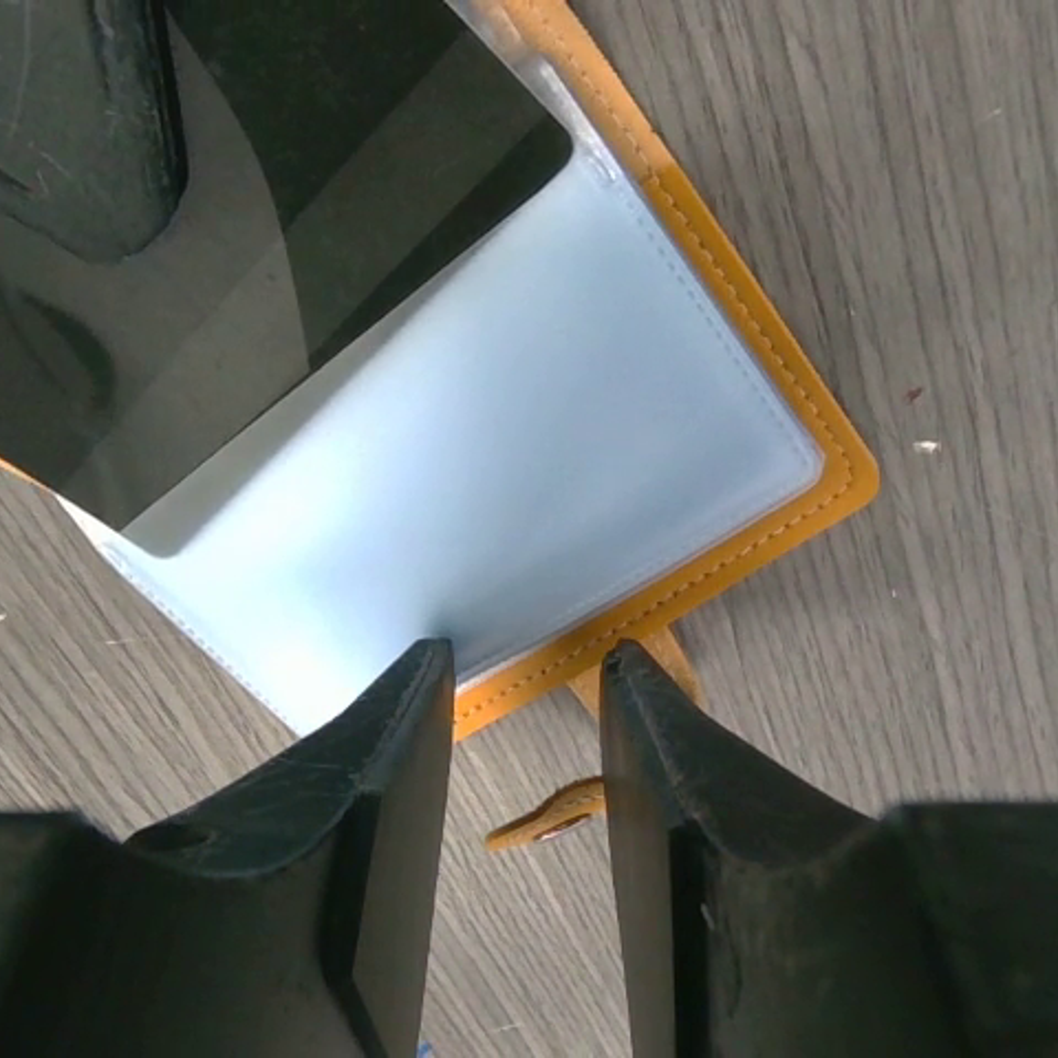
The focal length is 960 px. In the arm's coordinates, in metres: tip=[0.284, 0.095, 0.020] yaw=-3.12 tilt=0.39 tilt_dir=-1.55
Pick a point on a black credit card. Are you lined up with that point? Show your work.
Black credit card: pixel (373, 142)
Going straight down, the gripper lands at: (520, 656)
Gap right in the picture: about -0.016 m
Gap up in the picture: about 0.074 m
Picture right, in the arm's axes = (cos(yaw), sin(yaw)) = (cos(-3.12), sin(-3.12)) = (-1.000, -0.022)
Picture up, in the arm's axes = (-sin(yaw), cos(yaw)) = (0.022, -1.000)
Move = gap right * picture right + gap up * picture up = -0.016 * (-1.000, -0.022) + 0.074 * (0.022, -1.000) = (0.018, -0.074) m
New position = tip + move = (0.284, 0.095) + (0.018, -0.074) = (0.302, 0.021) m
Length of the move = sqrt(0.018^2 + (-0.074)^2) = 0.076 m
Lined up (within 0.02 m)? 0.076 >= 0.02, so no
